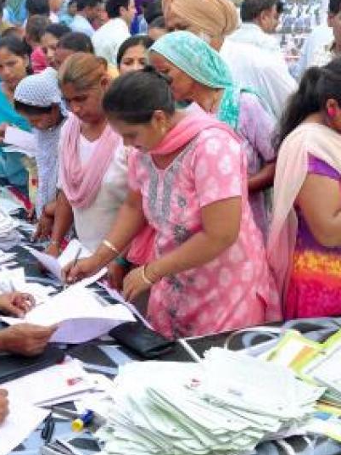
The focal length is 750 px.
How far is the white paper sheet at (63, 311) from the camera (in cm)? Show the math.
Edge pixels: (6, 322), (135, 318)
Physical span: about 30.8 cm
Apparent span = sqrt((135 - 6)^2 + (322 - 318)^2) = 129 px
Distance = focal length * physical span / apparent span = 750 * 30.8 / 129 = 179.1 cm
